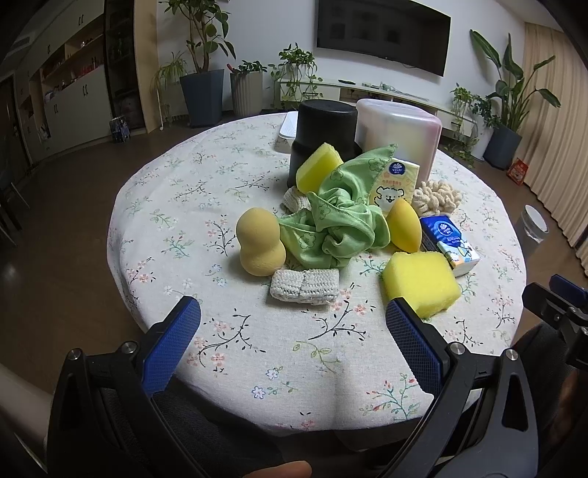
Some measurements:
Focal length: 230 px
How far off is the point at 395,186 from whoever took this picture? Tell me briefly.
The point at 395,186 is at a depth of 22.8 centimetres.
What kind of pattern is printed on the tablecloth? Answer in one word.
Floral
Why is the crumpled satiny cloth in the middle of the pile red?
It isn't red; it's green.
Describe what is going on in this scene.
A round table draped in a light patterned cloth holds a cluster of sponges, crumpled fabric, small packages and larger containers. Black gripper jaws with blue pads reach in from the bottom of the view. Behind the table is a room with potted plants, a wall-mounted TV, shelving and a beige curtain.
